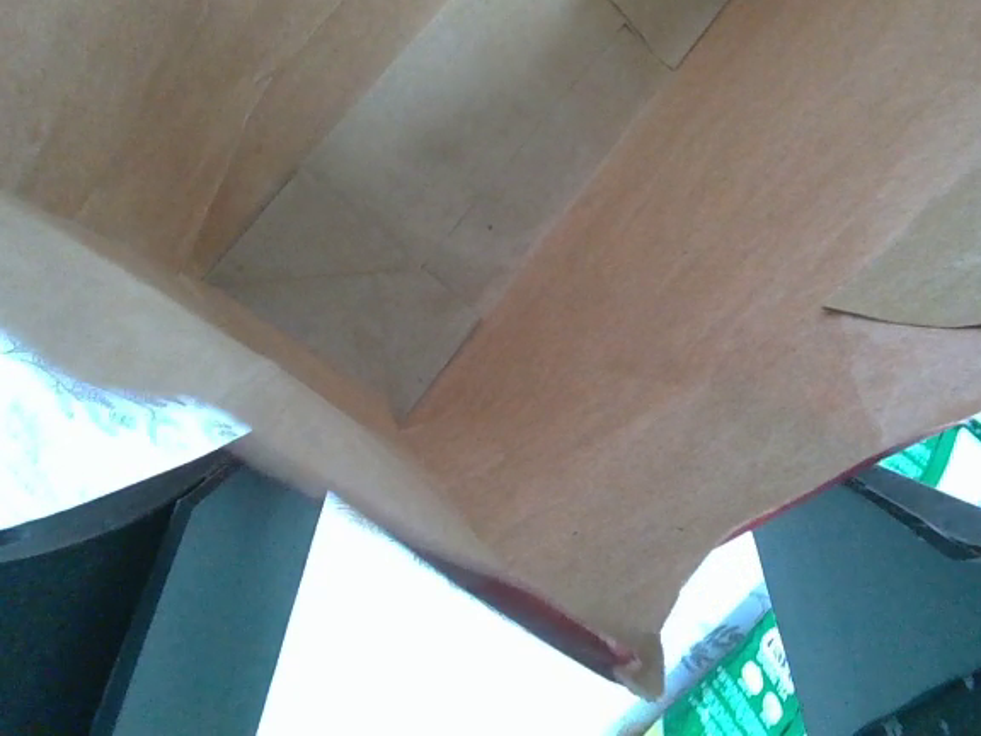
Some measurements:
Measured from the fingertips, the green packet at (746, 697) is 320 mm away.
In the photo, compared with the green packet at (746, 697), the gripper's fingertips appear higher.
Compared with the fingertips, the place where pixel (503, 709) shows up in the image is lower.
